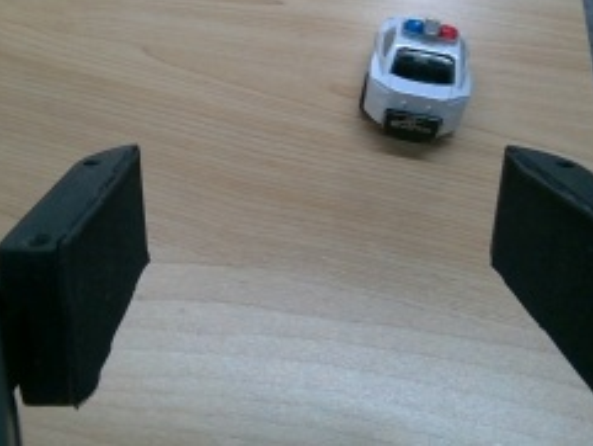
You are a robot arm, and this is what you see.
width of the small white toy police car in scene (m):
0.038
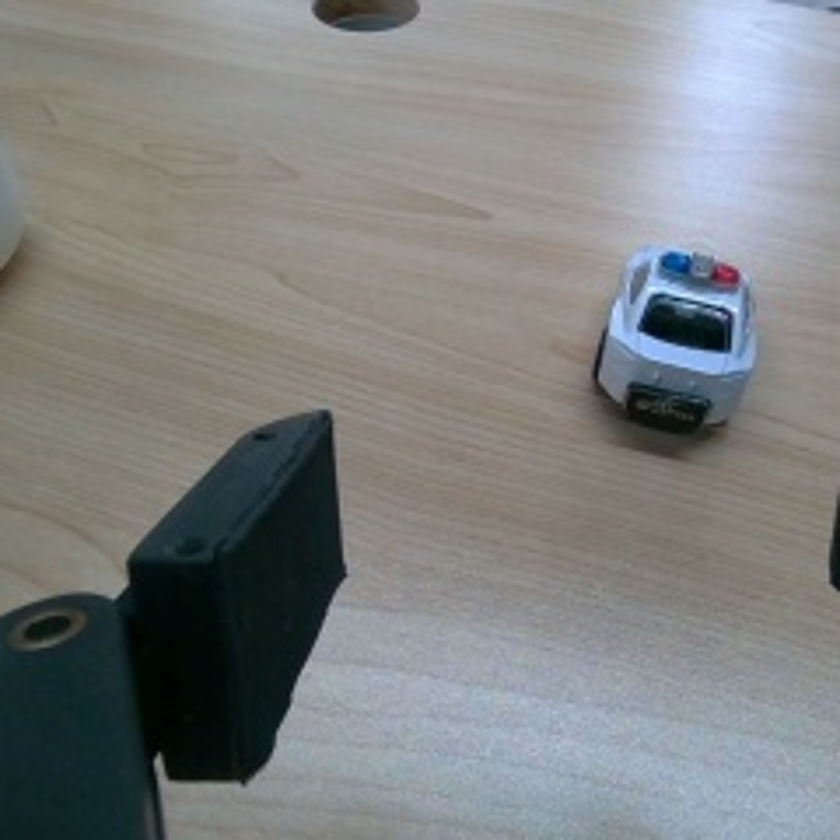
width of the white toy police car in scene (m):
0.040
